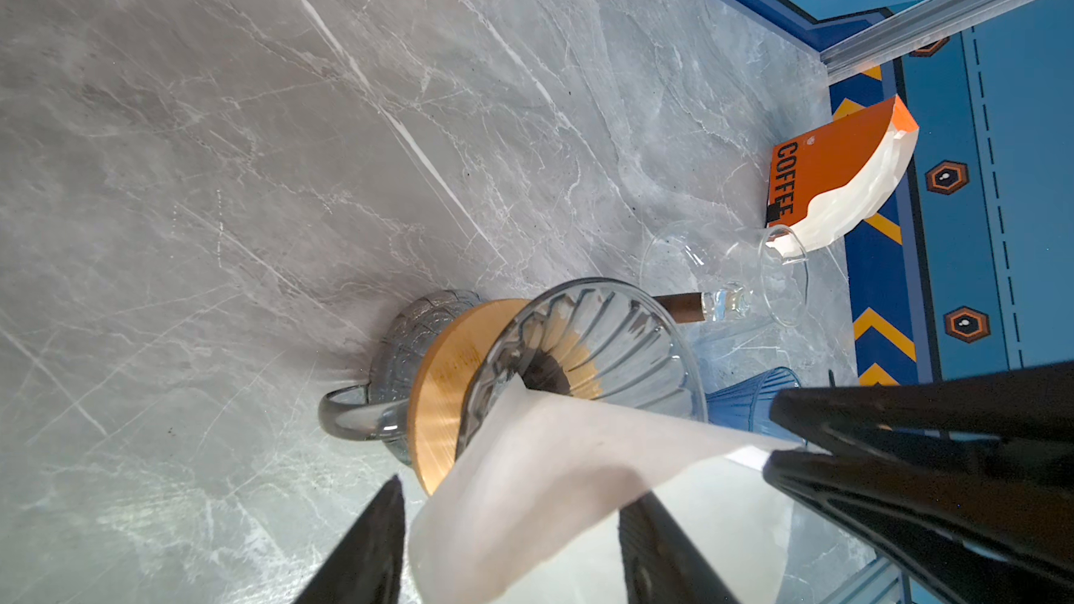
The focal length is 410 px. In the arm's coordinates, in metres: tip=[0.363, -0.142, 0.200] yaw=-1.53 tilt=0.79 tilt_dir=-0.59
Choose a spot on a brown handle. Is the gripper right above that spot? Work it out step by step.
Brown handle: pixel (685, 305)
Spot straight below the gripper: (402, 428)
Gap right in the picture ≈ 0.213 m
Gap up in the picture ≈ 0.053 m
Picture right, in the arm's axes = (cos(yaw), sin(yaw)) = (cos(-1.53), sin(-1.53)) = (0.041, -0.999)
Picture up, in the arm's axes = (-sin(yaw), cos(yaw)) = (0.999, 0.041)
Move = gap right · picture right + gap up · picture up = 0.213 · (0.041, -0.999) + 0.053 · (0.999, 0.041) = (0.062, -0.211) m
Goal = tip + move = (0.363, -0.142) + (0.062, -0.211) = (0.425, -0.353) m
Length of the move = √(0.062² + (-0.211)²) = 0.220 m
Lined up (within 0.02 m)? 0.220 ≥ 0.02, so no
